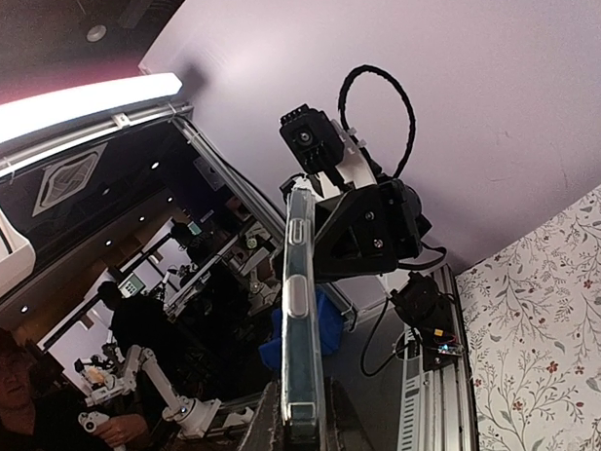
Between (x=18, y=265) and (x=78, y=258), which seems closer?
(x=18, y=265)

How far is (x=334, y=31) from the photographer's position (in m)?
0.617

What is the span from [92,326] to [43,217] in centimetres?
170.8

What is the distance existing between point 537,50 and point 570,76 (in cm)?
9.9

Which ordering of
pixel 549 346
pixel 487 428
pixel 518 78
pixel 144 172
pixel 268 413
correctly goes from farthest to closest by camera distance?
pixel 144 172, pixel 518 78, pixel 549 346, pixel 487 428, pixel 268 413

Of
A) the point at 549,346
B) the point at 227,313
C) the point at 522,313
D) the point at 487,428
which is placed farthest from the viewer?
the point at 227,313

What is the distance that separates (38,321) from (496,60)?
16.195ft

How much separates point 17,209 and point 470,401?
4.060 m

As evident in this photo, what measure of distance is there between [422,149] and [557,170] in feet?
1.121

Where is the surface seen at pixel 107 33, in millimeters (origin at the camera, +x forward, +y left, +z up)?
(1977, 1493, 1484)

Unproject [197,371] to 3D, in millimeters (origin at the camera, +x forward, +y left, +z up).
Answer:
(2980, 1025, -1450)

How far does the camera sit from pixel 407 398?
0.527 m

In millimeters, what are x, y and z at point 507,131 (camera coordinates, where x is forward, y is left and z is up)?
(611, -451, 204)

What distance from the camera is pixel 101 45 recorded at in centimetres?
202.4

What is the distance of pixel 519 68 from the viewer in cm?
54.2

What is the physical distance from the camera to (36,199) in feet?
9.509

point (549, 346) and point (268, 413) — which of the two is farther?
point (549, 346)

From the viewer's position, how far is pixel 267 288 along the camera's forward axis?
1437 millimetres

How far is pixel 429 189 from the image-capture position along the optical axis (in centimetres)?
72.0

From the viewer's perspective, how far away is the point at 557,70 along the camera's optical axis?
513mm

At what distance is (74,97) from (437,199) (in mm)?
757

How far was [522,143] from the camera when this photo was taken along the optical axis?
2.003 feet
